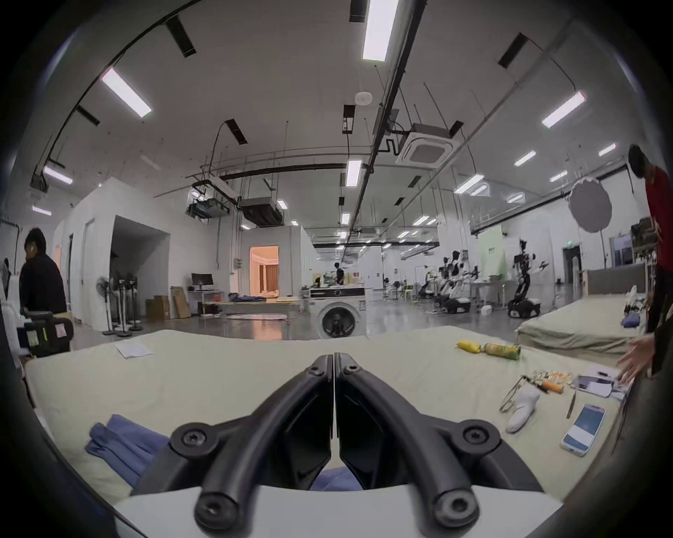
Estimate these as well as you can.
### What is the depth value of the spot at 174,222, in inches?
170.3 in

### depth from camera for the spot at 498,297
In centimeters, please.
436.7 cm

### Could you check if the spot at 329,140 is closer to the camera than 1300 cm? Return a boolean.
true

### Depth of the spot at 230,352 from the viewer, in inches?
32.0 in

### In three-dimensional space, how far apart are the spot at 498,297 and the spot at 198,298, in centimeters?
893.9 cm

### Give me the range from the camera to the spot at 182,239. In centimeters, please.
470.1 cm

